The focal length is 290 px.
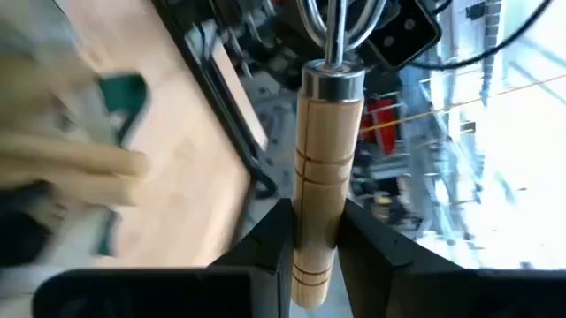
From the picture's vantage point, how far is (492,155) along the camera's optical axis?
4171mm

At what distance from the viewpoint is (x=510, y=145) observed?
3.926 m

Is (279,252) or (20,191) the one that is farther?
(20,191)

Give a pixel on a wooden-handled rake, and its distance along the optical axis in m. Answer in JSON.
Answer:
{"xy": [323, 168], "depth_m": 0.081}

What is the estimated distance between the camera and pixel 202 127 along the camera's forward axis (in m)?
0.548

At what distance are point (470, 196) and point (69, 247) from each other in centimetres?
536.7

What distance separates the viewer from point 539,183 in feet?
11.832

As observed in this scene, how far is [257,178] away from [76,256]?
1.747 ft

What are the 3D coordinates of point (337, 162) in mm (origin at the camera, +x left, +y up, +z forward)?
(-15, 0, 80)

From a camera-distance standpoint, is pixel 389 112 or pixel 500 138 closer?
pixel 500 138

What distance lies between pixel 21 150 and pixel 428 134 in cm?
564.2

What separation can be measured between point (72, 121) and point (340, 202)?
19.6 cm

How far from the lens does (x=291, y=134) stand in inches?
158.75

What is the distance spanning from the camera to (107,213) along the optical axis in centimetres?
17.7

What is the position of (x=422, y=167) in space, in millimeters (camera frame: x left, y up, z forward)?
(-2479, -124, 5109)

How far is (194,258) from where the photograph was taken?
1.466 ft

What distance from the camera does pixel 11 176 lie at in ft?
0.543

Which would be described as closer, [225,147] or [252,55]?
[252,55]
